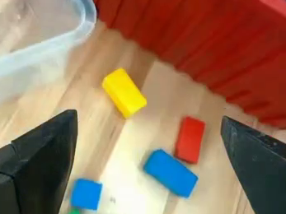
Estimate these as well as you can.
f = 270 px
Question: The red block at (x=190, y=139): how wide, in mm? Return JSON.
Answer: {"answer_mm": 35}

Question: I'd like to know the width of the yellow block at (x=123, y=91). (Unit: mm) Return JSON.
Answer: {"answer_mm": 40}

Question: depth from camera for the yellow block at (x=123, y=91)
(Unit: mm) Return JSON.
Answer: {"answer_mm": 354}

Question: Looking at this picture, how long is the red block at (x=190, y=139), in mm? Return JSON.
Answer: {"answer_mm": 62}

